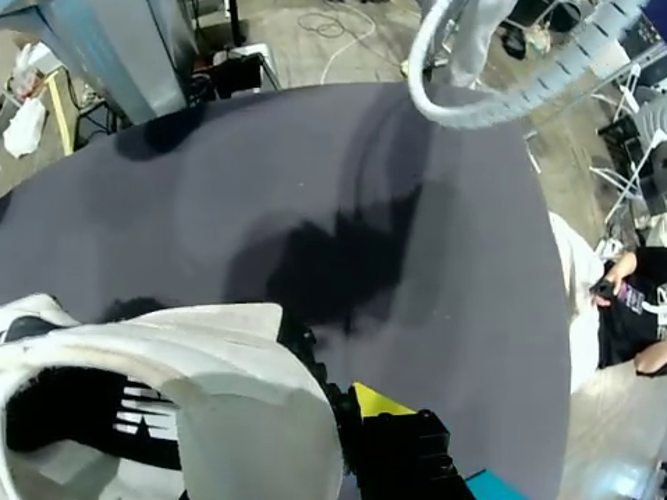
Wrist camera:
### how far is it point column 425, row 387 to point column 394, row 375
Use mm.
50

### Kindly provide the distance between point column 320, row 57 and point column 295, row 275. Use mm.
1426

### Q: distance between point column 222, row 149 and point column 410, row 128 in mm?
269

